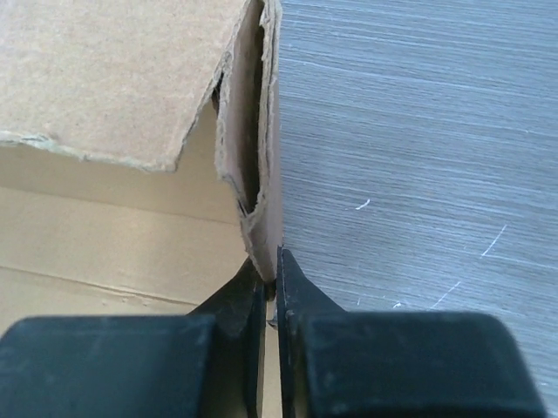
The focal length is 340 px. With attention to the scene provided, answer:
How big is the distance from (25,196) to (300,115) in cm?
22.1

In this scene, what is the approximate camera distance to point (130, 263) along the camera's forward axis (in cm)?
24.7

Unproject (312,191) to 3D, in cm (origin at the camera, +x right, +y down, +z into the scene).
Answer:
(2.8, -1.6, 25.0)

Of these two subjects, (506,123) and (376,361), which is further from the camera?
(506,123)

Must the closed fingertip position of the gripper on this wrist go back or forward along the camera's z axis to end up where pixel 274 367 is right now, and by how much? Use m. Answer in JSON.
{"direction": "forward", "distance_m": 0.076}

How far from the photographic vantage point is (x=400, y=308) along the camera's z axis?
0.229 meters

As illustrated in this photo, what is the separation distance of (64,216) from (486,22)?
36.4cm

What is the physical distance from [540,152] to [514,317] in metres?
0.120

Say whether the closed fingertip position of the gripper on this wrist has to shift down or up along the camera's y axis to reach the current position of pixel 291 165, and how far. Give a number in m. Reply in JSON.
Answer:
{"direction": "up", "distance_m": 0.053}

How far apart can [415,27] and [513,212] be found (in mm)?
164

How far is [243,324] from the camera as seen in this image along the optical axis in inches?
2.77

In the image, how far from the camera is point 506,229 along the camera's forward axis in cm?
23.6

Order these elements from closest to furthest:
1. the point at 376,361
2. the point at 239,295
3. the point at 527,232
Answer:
the point at 376,361, the point at 239,295, the point at 527,232

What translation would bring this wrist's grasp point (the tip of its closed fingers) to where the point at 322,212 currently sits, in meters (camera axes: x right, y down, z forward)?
(0.036, -0.018, 0.097)

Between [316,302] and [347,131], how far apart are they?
0.197m

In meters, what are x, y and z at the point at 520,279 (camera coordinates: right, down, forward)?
(0.166, 0.045, 0.228)

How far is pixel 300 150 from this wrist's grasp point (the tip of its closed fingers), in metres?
0.128

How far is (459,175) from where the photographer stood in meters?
0.246

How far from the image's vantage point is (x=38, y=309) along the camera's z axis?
243mm

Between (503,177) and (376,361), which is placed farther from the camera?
(503,177)

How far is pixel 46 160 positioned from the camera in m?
0.251

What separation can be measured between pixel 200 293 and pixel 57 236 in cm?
11.8

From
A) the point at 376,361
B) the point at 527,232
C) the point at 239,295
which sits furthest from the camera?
the point at 527,232

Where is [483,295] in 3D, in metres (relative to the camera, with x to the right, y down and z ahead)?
(0.140, 0.055, 0.227)

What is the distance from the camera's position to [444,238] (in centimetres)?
23.7

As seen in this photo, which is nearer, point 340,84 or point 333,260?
point 333,260

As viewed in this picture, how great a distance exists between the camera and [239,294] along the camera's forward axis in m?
0.093
